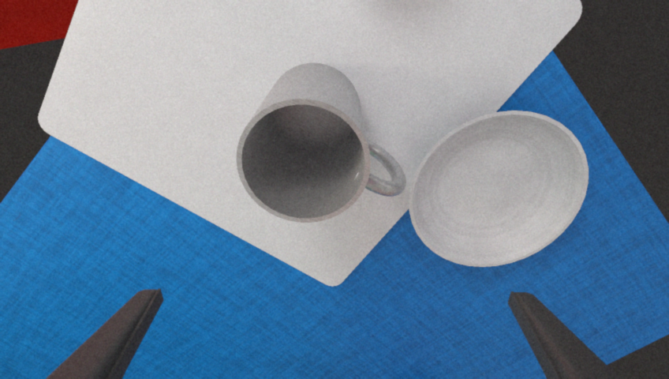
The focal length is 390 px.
depth of the bowl near 498,189 (millimeters): 343
farther item, the spot at pixel 589,283 vs the mug near 312,148: spot at pixel 589,283
the spot at pixel 89,329 depth (from camera) (millimeters): 433
farthest of the spot at pixel 604,153 and the spot at pixel 585,290: spot at pixel 585,290
the spot at pixel 111,256 z-depth (millimeters): 387
Euclidean the mug near 312,148–the bowl near 498,189 (millimeters): 168
